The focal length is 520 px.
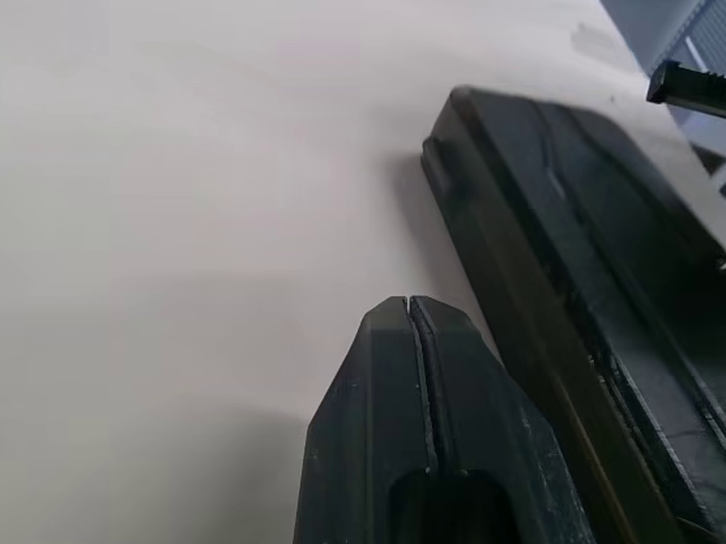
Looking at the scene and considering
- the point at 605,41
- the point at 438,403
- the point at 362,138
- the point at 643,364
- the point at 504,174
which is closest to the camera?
the point at 438,403

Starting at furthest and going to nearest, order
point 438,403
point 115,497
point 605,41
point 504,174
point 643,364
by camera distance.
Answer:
point 605,41 > point 504,174 > point 643,364 > point 115,497 > point 438,403

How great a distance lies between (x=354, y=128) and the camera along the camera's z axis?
180 millimetres

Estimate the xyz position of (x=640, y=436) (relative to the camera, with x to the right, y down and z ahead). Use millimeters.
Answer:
(54, 32, 99)

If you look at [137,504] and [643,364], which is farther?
[643,364]

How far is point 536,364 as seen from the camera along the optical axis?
12.3 cm

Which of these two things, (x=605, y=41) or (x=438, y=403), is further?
(x=605, y=41)

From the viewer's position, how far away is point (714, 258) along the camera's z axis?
147mm

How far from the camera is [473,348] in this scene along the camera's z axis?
7.3cm

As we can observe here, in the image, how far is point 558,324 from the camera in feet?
0.391

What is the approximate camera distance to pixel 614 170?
0.166 metres

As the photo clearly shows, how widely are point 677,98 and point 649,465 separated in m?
0.111

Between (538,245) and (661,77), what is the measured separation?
68 mm

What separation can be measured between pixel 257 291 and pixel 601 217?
97mm

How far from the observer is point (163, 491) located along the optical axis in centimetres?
9.1

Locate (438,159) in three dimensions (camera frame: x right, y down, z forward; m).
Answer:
(0.025, -0.038, 0.174)

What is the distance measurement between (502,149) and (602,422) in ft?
0.276

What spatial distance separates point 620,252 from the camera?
13.5 cm

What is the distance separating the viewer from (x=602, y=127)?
18.5 centimetres

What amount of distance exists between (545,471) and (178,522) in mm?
64

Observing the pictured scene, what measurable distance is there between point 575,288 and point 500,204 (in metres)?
0.035

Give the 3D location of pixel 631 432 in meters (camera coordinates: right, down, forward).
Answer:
(0.052, 0.031, 0.099)

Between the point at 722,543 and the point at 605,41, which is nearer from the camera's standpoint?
the point at 722,543
